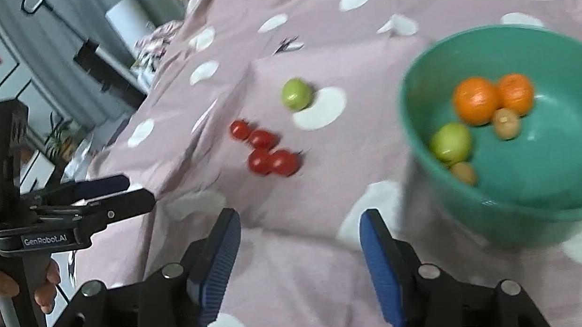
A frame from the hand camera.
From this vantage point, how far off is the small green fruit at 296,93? about 35.5 cm
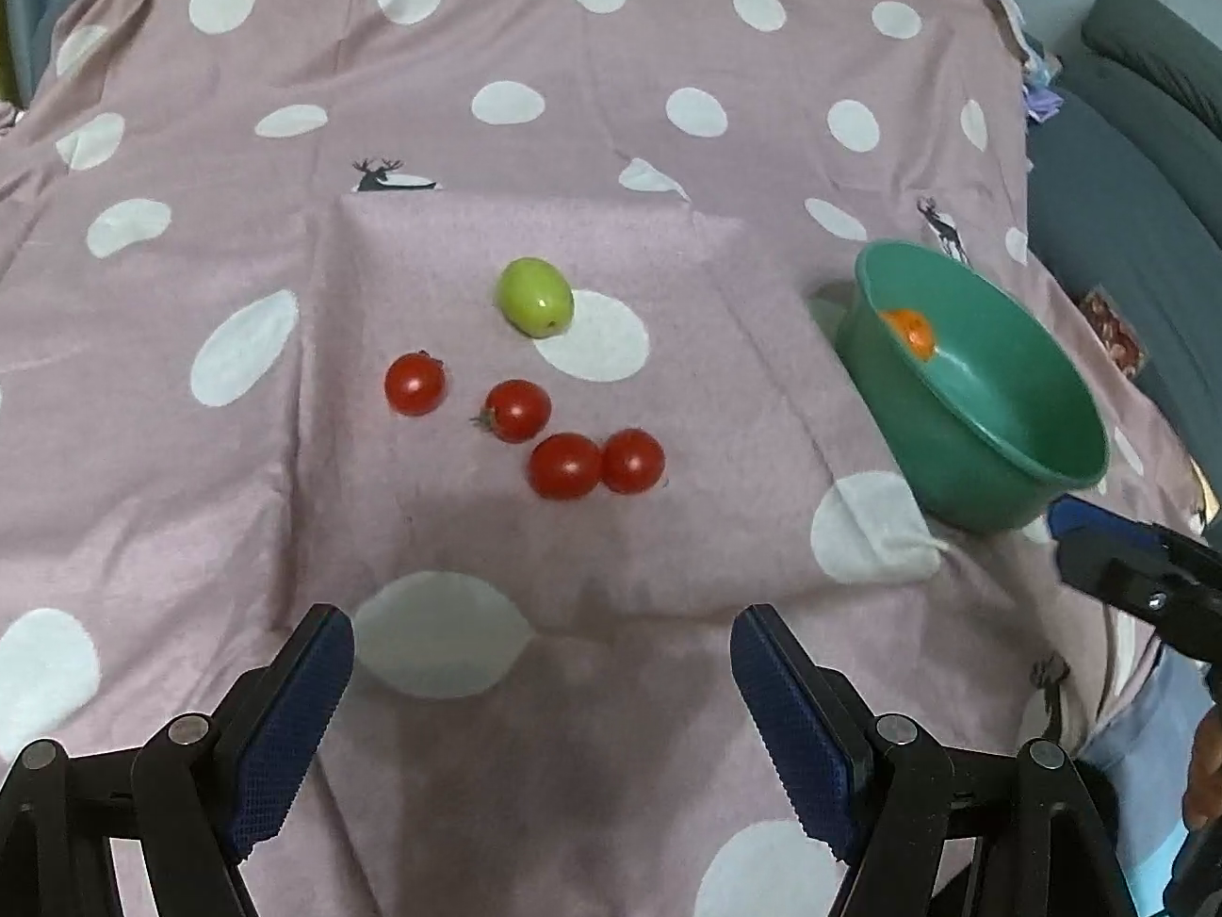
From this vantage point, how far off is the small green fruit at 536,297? about 28.9 cm
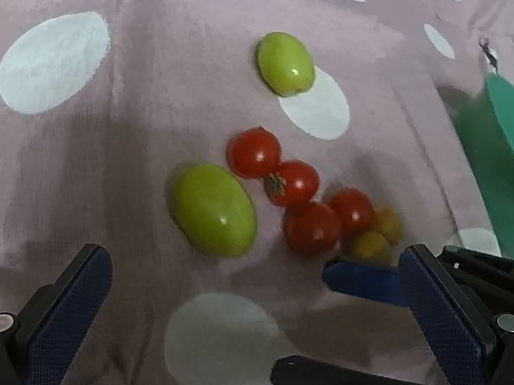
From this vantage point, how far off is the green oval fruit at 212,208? about 15.5 cm
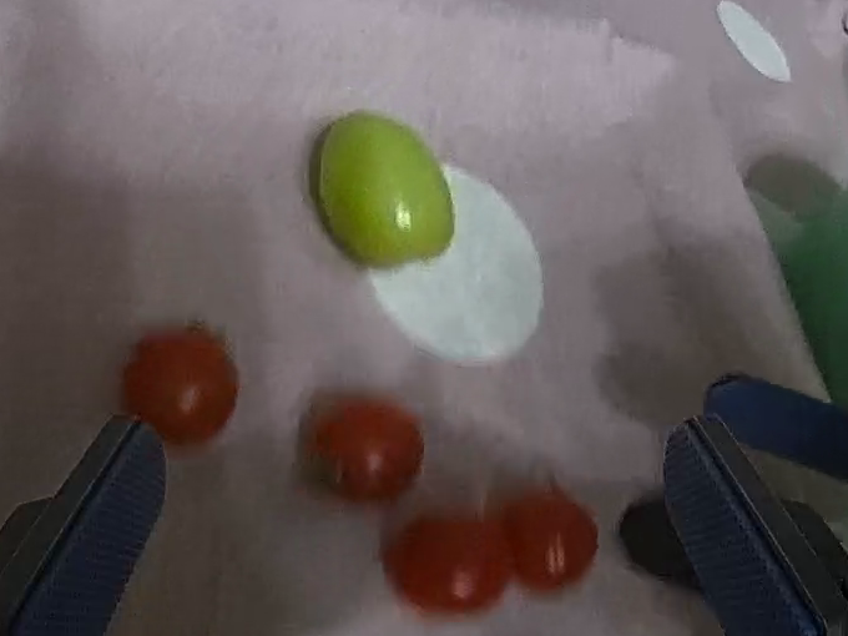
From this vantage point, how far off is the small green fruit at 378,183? about 21.4 cm
